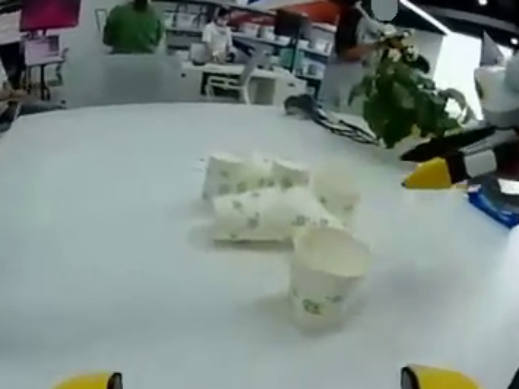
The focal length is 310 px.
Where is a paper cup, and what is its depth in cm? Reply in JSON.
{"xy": [331, 261], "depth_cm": 26.0}
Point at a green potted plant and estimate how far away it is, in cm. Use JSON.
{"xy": [402, 100], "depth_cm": 69.3}
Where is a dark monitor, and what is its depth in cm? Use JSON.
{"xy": [44, 10], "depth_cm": 158.9}
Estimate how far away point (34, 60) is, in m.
1.812
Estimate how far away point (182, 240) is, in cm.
37.5
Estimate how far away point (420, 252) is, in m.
0.448
